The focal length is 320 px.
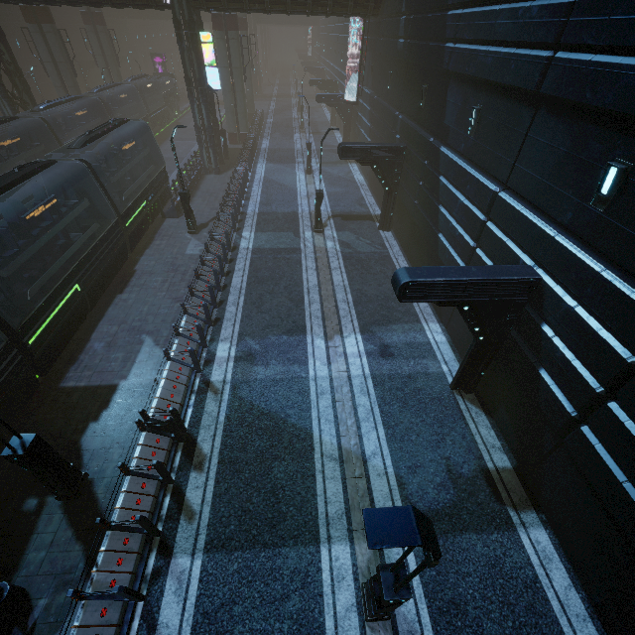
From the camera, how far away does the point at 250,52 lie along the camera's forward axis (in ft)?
123

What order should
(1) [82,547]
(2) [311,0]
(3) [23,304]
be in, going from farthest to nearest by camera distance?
1. (2) [311,0]
2. (3) [23,304]
3. (1) [82,547]

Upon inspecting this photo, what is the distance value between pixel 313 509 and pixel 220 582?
101 inches

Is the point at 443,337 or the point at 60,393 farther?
the point at 443,337

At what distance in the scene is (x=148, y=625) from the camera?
6.63 m

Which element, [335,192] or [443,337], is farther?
[335,192]

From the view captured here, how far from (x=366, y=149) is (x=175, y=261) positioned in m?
11.8

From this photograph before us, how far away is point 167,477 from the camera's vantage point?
329 inches

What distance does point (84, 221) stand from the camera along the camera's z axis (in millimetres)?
15664

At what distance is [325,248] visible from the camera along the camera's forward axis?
1841cm

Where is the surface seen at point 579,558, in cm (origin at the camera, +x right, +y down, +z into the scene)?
(603, 553, 730)

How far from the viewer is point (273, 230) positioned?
1980 centimetres

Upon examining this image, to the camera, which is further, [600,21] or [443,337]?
[443,337]

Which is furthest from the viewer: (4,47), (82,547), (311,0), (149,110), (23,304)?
(149,110)

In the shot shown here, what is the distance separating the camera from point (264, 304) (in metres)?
14.5

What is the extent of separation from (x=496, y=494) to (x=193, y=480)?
27.3ft

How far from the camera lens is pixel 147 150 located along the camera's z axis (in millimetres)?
19672

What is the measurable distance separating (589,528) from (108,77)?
2162 inches

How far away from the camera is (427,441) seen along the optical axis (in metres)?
9.82

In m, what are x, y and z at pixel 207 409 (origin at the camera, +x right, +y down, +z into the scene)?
(-3.60, 3.01, 10.42)

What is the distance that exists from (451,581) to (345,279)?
12039 mm

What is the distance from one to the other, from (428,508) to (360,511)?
5.93ft

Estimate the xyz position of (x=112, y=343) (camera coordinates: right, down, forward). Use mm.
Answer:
(-8021, 1029, 12430)
